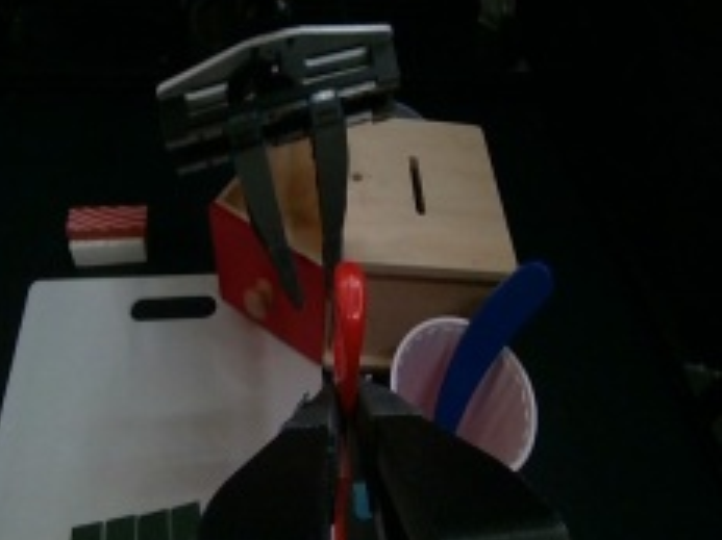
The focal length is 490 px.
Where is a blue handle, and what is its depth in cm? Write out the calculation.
Position in the image: (523, 291)
Endpoints: (468, 329), (502, 352)
Size in the image = √((502 − 468)² + (352 − 329)²) = 41 px
Real size ≈ 2.6 cm
Depth = focal length × real size ÷ size in the image = 490 × 2.6 ÷ 41 = 31.1 cm
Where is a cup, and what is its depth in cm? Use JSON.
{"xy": [501, 416], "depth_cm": 34.2}
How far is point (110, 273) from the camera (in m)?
0.47
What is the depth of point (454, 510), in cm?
7.8
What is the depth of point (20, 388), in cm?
40.5
